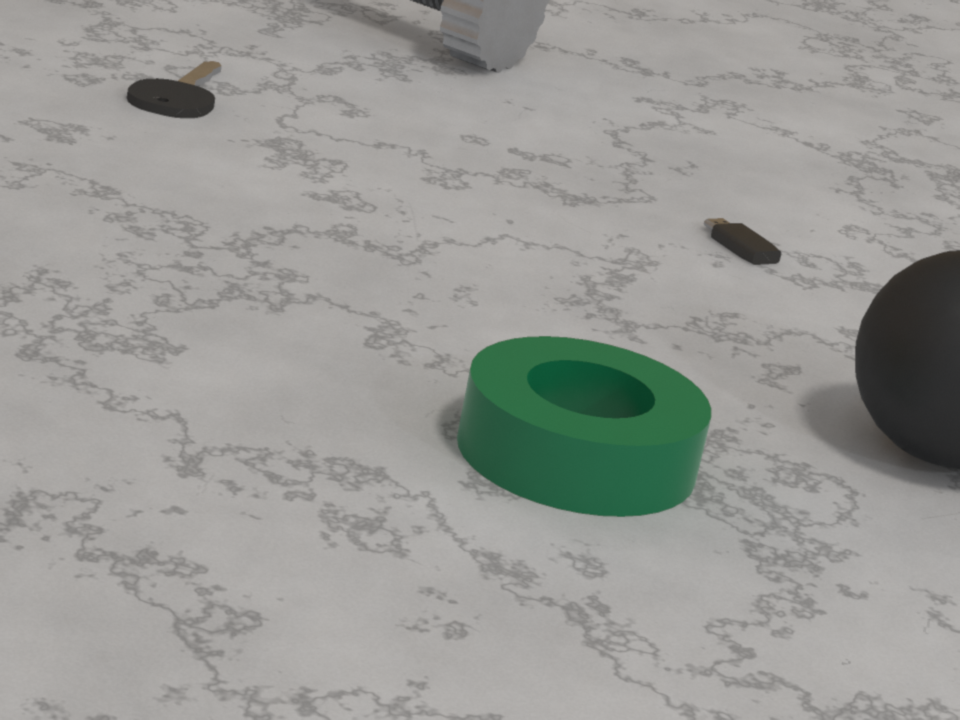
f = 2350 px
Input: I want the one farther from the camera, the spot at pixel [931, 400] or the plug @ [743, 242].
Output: plug @ [743, 242]
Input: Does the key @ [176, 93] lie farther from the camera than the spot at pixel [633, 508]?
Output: Yes.
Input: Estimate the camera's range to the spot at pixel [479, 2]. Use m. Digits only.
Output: 0.840
